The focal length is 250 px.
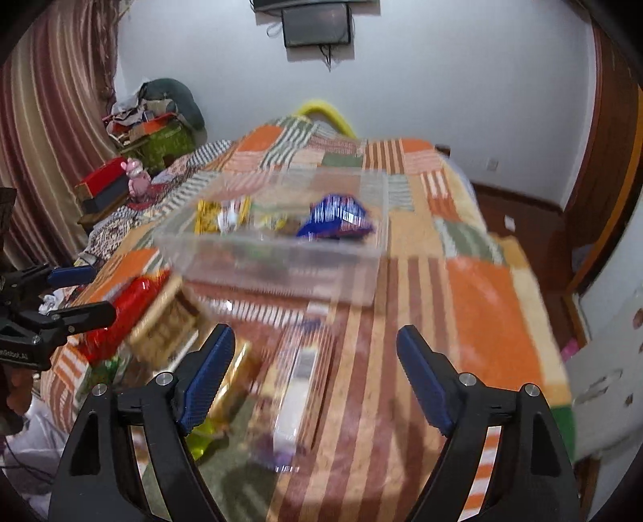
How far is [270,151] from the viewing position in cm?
71.4

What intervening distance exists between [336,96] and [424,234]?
1.442 m

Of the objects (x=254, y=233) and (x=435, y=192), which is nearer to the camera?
(x=254, y=233)

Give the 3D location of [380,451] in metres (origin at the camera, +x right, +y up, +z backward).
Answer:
(0.046, -0.126, -0.131)

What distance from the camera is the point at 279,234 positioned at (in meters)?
0.269

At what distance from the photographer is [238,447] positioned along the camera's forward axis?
143mm

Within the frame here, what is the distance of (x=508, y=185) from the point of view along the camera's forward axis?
4.602ft

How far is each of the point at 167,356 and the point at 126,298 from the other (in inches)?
2.42

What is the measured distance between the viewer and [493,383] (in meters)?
0.151

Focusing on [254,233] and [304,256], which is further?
[254,233]

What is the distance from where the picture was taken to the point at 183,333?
19.2 centimetres

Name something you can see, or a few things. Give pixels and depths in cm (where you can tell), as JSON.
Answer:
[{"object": "bed", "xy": [462, 289], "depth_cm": 22.9}, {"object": "small wall-mounted screen", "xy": [315, 24]}]

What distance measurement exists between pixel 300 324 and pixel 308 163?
531 millimetres

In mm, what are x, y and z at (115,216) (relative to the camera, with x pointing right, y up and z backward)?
(-846, 218, -794)

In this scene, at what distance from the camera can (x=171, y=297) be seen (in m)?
0.175

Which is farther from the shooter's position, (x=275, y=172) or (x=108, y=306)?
(x=275, y=172)

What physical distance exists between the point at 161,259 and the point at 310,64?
1.498 metres

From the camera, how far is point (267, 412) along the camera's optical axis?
0.144m
